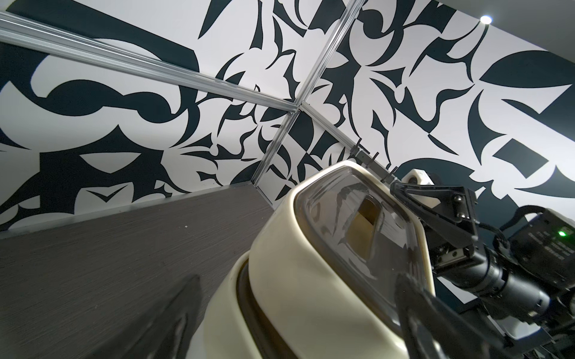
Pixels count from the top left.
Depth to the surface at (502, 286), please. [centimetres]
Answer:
Approx. 22.9 cm
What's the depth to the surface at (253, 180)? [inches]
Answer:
Approx. 42.4 in
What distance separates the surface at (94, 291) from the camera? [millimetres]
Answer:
Approx. 428 mm
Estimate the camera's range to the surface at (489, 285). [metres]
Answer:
Approx. 0.229 m
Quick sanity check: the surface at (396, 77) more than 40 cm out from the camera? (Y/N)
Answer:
Y
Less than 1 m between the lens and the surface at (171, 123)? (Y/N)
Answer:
Y
